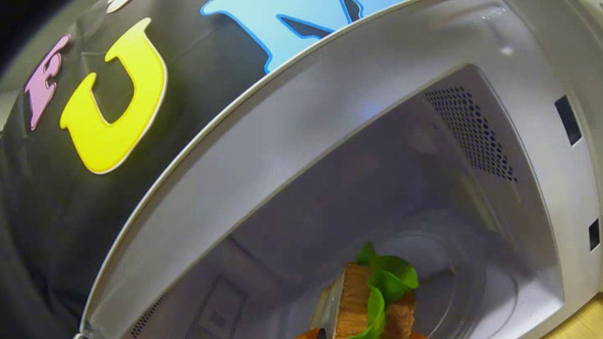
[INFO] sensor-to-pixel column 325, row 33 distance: 39.0 cm
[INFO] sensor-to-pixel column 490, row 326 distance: 11.2 cm
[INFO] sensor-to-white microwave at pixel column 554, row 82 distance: 6.1 cm
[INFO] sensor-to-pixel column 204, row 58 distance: 40.3 cm
